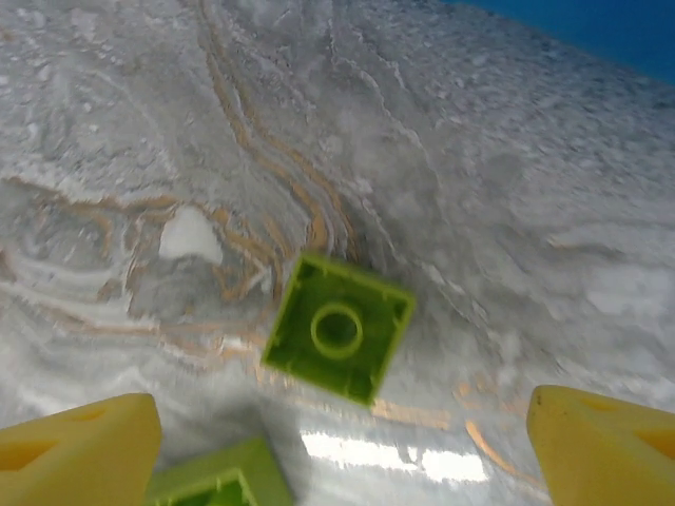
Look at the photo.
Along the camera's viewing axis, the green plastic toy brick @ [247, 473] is 5 inches out.
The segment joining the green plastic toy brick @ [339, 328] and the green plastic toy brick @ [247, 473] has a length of 2 inches.
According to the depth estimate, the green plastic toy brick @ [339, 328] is 4 inches from the camera.
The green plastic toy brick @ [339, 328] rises 1 inch from the table.
